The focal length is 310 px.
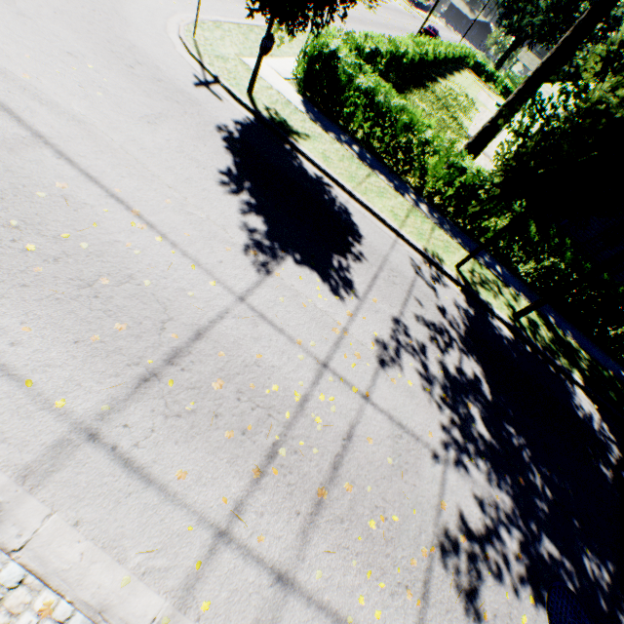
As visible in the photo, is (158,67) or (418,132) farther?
(418,132)

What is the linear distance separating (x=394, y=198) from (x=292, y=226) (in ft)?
15.4

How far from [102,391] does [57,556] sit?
1.51 m

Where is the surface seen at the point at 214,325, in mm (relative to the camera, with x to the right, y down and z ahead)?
(-1467, 199, 4719)

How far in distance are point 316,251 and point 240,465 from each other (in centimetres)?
452

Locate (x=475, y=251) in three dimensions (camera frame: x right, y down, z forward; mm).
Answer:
(4650, -1735, 8883)

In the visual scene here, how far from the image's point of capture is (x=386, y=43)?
16047 millimetres

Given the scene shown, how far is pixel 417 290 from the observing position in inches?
314

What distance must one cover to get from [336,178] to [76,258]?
6.78 meters

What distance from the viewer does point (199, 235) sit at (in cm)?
551

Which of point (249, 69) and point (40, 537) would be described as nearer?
point (40, 537)

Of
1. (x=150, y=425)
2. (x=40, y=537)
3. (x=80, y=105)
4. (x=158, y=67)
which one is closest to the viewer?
(x=40, y=537)

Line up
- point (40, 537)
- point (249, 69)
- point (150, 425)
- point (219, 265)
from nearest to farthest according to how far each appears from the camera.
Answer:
point (40, 537) < point (150, 425) < point (219, 265) < point (249, 69)

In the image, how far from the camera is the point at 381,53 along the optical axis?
14195 millimetres

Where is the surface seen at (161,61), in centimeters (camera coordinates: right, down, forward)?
(-384, -638, 796)

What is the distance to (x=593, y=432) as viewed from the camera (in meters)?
8.30

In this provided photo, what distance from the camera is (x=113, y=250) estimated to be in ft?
15.1

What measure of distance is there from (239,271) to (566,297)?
1197cm

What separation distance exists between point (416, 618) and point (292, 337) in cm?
400

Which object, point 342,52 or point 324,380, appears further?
point 342,52

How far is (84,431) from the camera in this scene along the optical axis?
3316 mm

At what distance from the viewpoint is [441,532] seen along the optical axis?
465 centimetres

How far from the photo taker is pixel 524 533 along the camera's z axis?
211 inches
